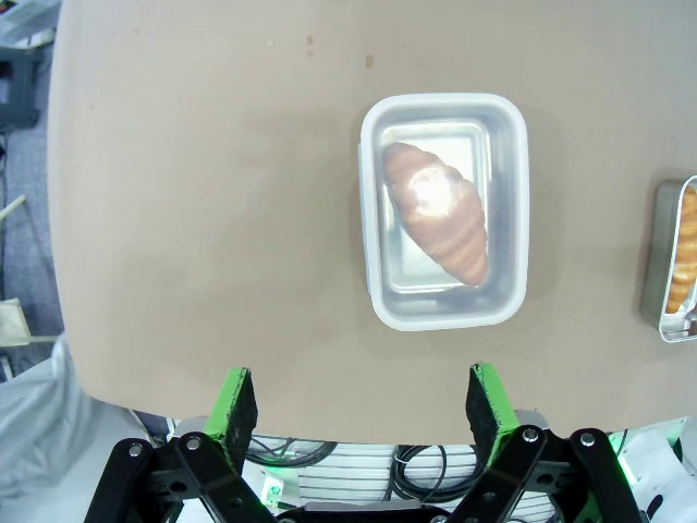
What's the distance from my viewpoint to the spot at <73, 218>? approx. 37.7 cm
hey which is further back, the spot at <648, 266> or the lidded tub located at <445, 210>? the spot at <648, 266>
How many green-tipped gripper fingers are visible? Two
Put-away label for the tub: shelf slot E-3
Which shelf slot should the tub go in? Slot E-3
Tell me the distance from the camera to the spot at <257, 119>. approx. 34.3 cm
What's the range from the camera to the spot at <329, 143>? approx. 34.7 cm
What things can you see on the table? Two containers with croissants inside
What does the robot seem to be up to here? It seems to be handling packed food containers on a table.
